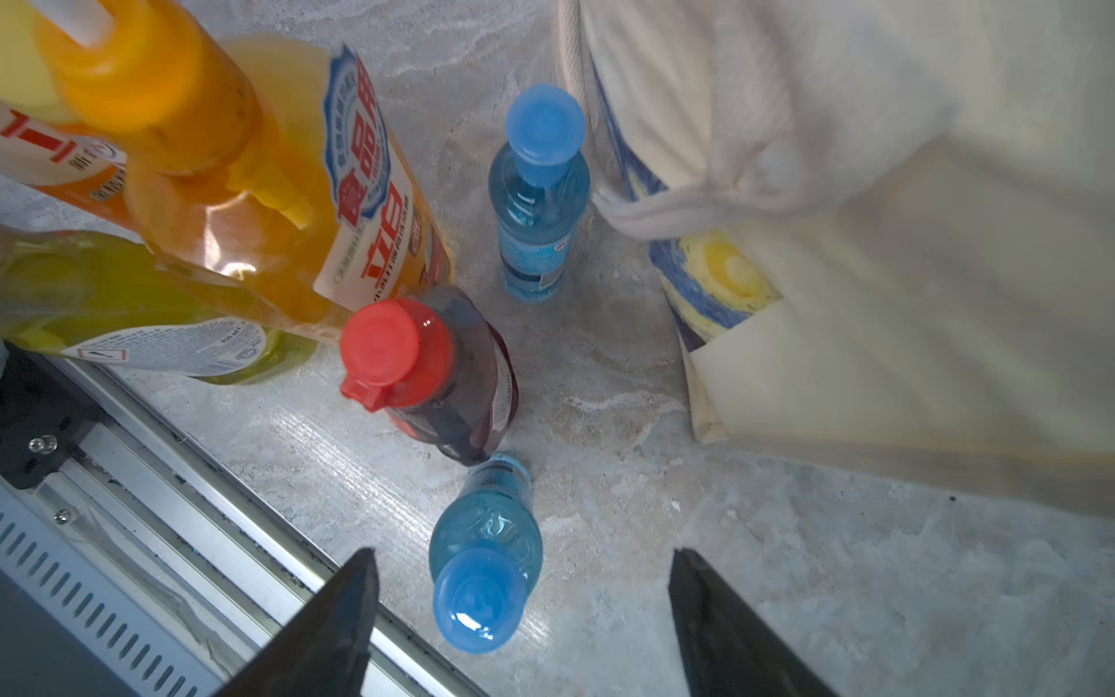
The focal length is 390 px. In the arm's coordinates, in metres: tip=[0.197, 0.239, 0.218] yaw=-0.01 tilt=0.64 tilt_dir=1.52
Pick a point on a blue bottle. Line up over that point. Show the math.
Blue bottle: pixel (485, 531)
Where the gripper would land: (530, 505)
Gap right in the image ≈ -0.018 m
Gap up in the image ≈ -0.007 m
Image right, in the arm's axes = (cos(yaw), sin(yaw)) = (cos(-0.01), sin(-0.01)) = (1.000, -0.010)
Image up, in the arm's axes = (-sin(yaw), cos(yaw)) = (0.010, 1.000)
Move = gap right × image right + gap up × image up = -0.018 × (1.000, -0.010) + (-0.007) × (0.010, 1.000) = (-0.018, -0.007) m
New position = tip + move = (0.197, 0.239) + (-0.018, -0.007) = (0.179, 0.232) m
Distance to move = √((-0.018)² + (-0.007)²) = 0.019 m
Lined up to begin with (within 0.02 m)? 0.019 < 0.02, so yes
